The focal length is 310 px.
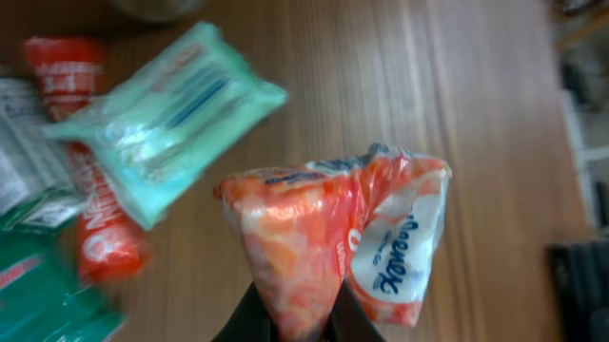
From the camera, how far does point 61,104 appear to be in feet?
0.605

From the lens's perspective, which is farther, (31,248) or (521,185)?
(521,185)

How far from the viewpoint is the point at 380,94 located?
26.8 cm

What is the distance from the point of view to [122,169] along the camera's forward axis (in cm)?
17.9

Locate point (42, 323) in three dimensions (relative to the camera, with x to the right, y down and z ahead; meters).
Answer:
(-0.147, 0.087, 0.174)

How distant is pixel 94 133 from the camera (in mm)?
177

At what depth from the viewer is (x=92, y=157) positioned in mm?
185

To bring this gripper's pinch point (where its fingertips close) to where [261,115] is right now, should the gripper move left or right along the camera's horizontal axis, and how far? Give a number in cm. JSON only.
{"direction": "left", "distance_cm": 2.8}

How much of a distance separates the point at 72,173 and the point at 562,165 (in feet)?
1.334

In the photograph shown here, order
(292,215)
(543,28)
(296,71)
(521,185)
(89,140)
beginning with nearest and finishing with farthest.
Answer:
(292,215), (89,140), (296,71), (521,185), (543,28)

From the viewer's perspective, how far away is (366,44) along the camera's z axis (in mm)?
274

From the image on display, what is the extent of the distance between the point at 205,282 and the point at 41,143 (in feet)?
0.418

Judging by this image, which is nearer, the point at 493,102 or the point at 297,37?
the point at 297,37

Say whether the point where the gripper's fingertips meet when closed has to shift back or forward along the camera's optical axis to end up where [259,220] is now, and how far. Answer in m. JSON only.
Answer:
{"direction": "back", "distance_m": 0.027}

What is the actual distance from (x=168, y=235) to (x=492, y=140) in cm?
28.7

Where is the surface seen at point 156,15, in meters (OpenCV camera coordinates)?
(-0.110, -0.117, 0.232)

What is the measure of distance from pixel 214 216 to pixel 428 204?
15.5 cm

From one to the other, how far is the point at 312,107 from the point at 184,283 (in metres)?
0.161

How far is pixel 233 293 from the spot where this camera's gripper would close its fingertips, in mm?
138

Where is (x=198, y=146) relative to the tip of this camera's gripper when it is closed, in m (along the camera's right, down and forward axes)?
(-0.064, -0.049, 0.096)

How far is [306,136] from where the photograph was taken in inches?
9.66

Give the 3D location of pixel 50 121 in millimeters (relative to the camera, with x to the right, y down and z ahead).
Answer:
(-147, -29, 180)

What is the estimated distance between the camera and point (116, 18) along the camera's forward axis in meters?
0.228

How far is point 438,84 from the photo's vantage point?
0.930 feet

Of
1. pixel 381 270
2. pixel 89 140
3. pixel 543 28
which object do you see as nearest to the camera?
pixel 381 270

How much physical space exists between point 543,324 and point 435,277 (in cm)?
11.2

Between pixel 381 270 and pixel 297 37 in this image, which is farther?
pixel 297 37
